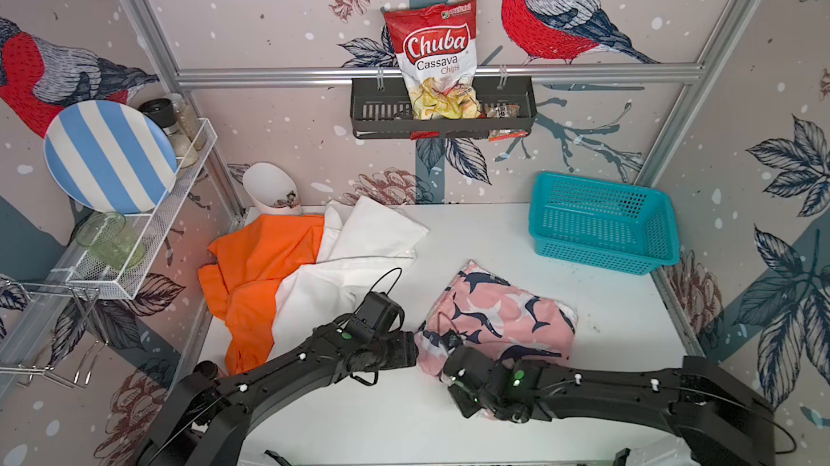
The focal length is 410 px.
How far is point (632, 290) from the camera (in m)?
1.053
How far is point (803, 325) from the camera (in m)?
0.736
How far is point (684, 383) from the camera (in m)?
0.475
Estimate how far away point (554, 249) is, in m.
1.062
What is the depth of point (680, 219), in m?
1.068
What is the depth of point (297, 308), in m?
0.970
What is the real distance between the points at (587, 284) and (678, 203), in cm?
32.7
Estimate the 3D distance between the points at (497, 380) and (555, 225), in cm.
66.3
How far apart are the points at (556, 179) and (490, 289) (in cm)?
38.7
